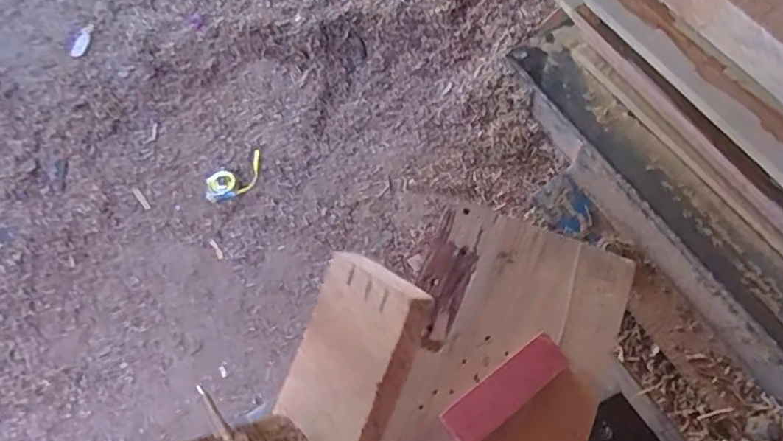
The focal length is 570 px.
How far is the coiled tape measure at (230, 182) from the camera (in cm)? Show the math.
Edge pixels: (206, 196), (261, 164)
Physical size ≈ 15.2 cm
Size in pixels = √((261 − 206)² + (196 − 164)²) = 64 px
Distance from the camera = focal length × physical size ÷ size in pixels = 570 × 15.2 ÷ 64 = 135.4 cm
